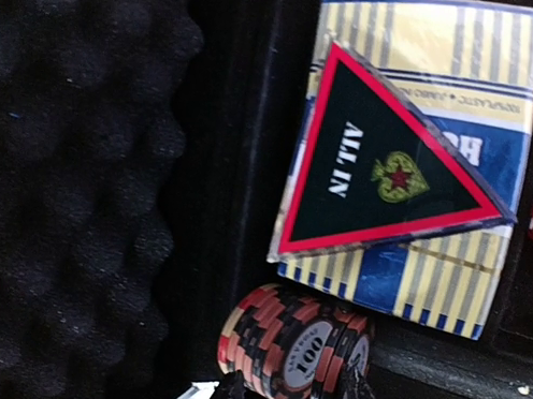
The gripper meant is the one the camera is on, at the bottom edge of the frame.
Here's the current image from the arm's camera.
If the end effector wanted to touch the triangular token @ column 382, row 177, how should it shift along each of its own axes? Roughly 0.022 m to the right, 0.055 m up and 0.019 m forward.
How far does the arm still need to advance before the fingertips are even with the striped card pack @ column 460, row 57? About 0.030 m.
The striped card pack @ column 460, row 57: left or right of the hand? Should be right.
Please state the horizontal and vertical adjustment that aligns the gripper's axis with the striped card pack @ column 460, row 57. To center the striped card pack @ column 460, row 57 on the tool axis, the gripper moves 0.045 m to the right and 0.085 m up.
